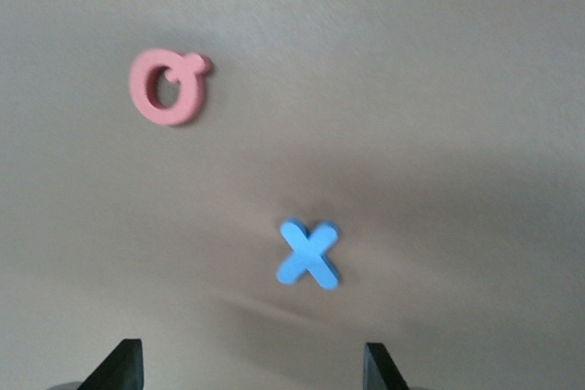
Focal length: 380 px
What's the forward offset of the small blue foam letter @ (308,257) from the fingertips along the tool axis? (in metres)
0.013 metres
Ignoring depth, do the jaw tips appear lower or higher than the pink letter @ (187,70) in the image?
lower
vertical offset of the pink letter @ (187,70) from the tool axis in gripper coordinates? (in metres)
0.125 metres up
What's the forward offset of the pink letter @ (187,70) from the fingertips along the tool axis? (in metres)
0.006 metres
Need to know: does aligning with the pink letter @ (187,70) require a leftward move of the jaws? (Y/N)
Y
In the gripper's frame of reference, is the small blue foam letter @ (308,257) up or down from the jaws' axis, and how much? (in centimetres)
4.3 centimetres up
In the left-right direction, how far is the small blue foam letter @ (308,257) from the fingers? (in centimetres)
2.4 centimetres to the right
